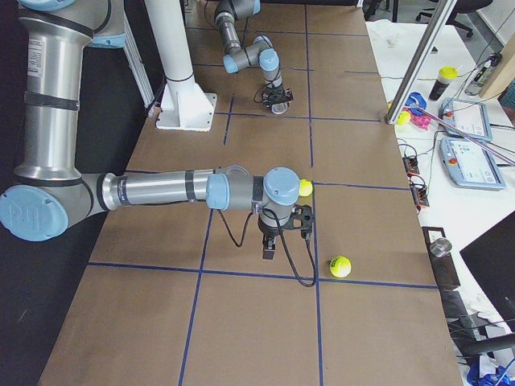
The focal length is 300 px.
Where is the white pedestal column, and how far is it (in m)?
(183, 106), 1.368 m
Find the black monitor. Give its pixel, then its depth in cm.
(492, 254), 87.4 cm
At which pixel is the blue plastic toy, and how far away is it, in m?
(416, 99), 1.685 m
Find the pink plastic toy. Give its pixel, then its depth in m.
(418, 119), 1.574 m
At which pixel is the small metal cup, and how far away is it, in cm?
(440, 247), 108.1 cm
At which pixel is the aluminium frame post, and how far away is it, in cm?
(423, 54), 113.6 cm
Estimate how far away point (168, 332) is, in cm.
91.3
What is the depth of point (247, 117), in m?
1.461
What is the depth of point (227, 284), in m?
0.995
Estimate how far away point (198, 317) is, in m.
0.936
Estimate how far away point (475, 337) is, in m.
0.977
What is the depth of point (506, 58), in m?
1.542
